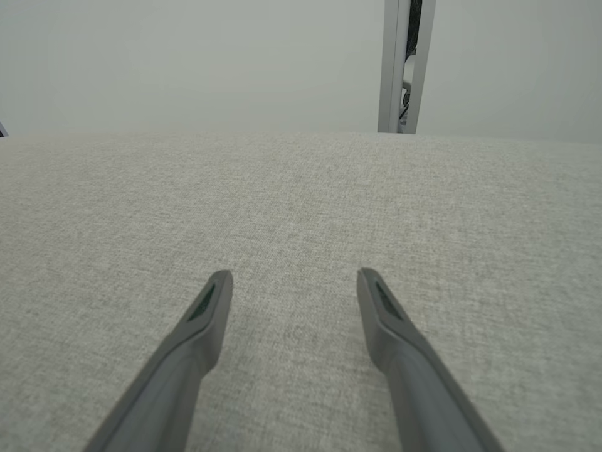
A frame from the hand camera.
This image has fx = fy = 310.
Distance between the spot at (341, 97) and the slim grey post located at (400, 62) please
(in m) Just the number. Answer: 0.098
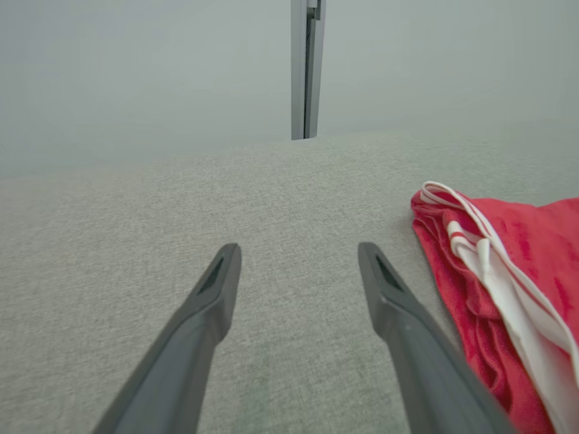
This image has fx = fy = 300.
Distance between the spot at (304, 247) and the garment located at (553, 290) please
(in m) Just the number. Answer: 0.141
